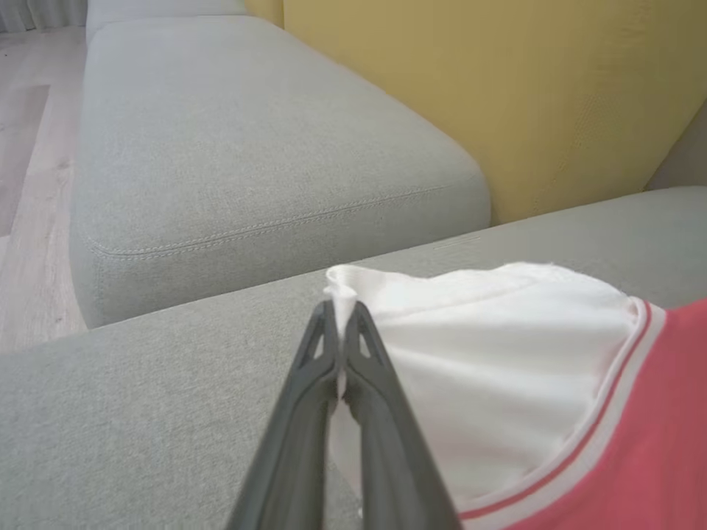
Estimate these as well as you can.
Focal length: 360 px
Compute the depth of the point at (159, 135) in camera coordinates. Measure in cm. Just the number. 46.4
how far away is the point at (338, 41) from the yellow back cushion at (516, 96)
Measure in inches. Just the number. 22.4
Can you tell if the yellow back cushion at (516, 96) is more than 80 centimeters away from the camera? No.
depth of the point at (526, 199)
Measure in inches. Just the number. 22.2
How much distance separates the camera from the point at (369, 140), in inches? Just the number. 19.7
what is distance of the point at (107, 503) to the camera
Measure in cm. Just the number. 15.4
